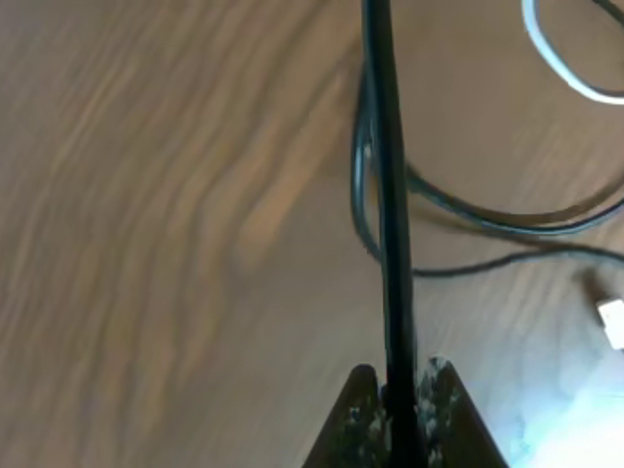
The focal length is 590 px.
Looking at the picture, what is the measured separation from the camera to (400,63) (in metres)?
0.298

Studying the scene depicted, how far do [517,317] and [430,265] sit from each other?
53 millimetres

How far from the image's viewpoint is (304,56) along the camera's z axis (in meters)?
0.308

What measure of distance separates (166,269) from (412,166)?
14.6cm

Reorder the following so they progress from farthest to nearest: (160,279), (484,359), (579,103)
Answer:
(160,279) > (484,359) > (579,103)

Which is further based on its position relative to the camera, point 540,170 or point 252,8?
point 252,8

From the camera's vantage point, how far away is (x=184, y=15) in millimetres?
320

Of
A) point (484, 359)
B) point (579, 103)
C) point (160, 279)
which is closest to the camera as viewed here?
point (579, 103)

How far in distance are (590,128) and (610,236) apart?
5.6 cm

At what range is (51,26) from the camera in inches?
13.18

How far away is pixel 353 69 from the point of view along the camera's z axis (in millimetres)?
303

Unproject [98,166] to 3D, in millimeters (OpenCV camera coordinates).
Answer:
(-116, -37, 336)

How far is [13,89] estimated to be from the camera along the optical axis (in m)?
0.342

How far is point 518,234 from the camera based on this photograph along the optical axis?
0.959 ft

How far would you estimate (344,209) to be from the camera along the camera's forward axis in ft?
1.020

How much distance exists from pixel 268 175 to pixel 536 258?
0.148m

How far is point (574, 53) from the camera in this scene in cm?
27.8

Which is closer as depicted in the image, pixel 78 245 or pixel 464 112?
pixel 464 112

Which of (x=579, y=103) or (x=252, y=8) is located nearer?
(x=579, y=103)

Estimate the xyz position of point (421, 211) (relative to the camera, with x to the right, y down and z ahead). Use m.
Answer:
(0.058, -0.012, 0.302)

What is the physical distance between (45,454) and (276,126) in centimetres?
22.7

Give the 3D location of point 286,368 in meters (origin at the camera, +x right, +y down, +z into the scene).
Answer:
(-0.012, 0.072, 0.324)

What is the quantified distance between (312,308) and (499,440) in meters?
0.122
